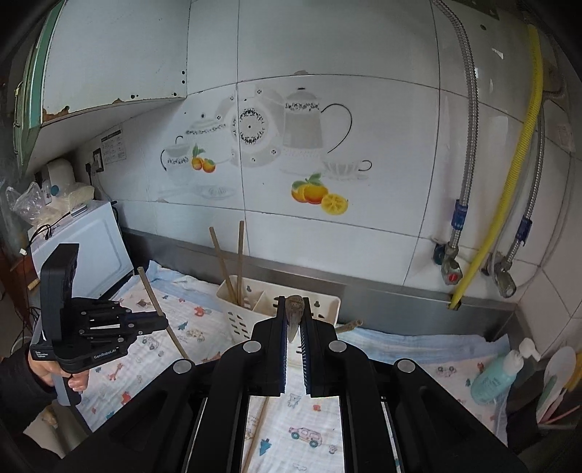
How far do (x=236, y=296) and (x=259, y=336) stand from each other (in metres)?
0.312

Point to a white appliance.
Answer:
(84, 247)

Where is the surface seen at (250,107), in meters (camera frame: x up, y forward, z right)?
(0.240, 0.325, -0.069)

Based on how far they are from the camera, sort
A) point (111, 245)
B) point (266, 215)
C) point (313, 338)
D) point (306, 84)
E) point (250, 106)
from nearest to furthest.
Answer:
point (313, 338) < point (306, 84) < point (250, 106) < point (266, 215) < point (111, 245)

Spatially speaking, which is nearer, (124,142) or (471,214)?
(471,214)

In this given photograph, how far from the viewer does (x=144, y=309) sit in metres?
0.478

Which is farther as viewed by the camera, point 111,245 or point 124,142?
point 111,245

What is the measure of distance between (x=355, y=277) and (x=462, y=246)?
0.723 ft

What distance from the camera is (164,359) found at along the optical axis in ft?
1.207

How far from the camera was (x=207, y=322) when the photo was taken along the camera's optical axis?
0.462 m

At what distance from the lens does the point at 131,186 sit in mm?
532

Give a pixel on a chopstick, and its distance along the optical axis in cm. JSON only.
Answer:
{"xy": [293, 317], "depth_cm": 12.1}

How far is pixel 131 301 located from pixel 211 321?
0.267 meters

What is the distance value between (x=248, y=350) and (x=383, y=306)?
38.9 centimetres

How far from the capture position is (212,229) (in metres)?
0.355

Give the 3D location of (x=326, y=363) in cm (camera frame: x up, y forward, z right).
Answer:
(-4.3, 7.5, 1.3)

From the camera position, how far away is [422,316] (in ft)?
1.252

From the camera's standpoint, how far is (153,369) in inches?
13.53

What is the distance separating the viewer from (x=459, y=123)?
223 mm
